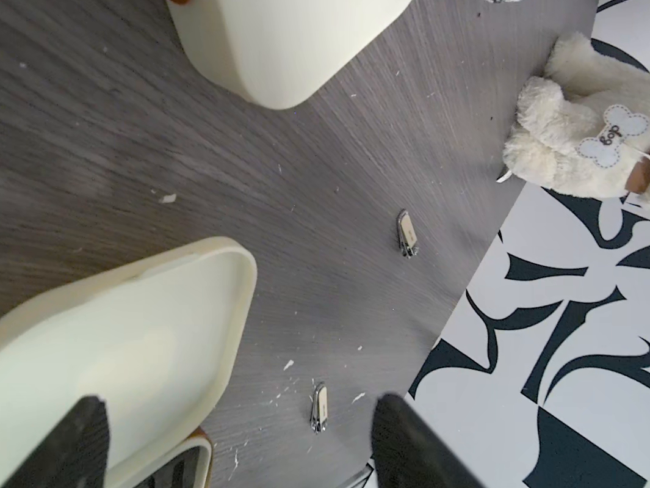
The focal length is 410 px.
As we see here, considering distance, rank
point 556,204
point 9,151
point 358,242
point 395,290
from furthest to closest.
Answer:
1. point 556,204
2. point 395,290
3. point 358,242
4. point 9,151

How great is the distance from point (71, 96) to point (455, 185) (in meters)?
0.397

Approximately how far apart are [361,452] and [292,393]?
40.3 cm

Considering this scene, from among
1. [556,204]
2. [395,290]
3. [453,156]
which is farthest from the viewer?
[556,204]

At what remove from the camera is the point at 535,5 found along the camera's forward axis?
1.268 feet

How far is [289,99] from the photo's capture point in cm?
12.8

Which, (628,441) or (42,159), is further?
(628,441)

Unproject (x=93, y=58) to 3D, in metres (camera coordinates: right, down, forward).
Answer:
(-0.062, -0.047, 0.095)

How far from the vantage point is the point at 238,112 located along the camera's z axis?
151 mm

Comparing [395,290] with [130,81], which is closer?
[130,81]

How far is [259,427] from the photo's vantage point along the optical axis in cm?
31.5

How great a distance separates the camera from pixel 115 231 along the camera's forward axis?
5.04 inches

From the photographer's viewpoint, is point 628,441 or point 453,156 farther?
point 628,441

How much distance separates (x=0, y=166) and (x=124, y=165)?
36 mm

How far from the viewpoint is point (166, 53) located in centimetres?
11.3

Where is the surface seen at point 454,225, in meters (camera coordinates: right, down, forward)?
(0.138, -0.023, 0.509)

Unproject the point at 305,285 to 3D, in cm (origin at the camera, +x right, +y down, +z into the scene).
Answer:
(-1.4, 2.4, 26.8)

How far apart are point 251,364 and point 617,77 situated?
471 mm

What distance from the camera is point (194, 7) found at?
9.7cm

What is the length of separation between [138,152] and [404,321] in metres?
0.444

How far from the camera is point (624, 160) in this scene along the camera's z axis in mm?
467

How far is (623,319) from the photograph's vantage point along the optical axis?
0.763m
